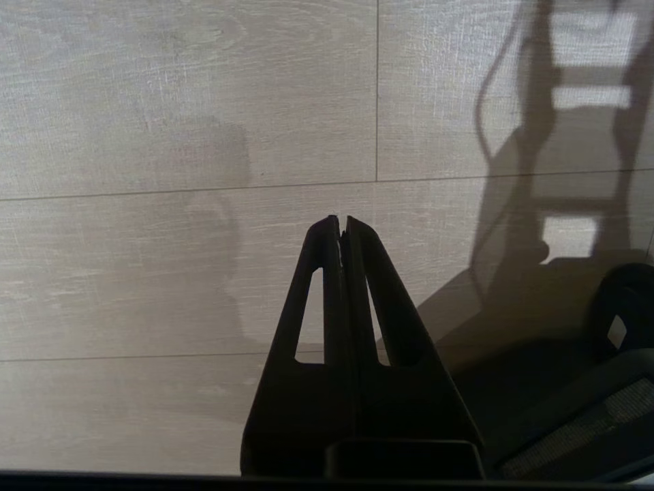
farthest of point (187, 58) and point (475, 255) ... Point (475, 255).
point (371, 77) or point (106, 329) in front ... Point (371, 77).
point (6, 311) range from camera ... 48.1 cm.
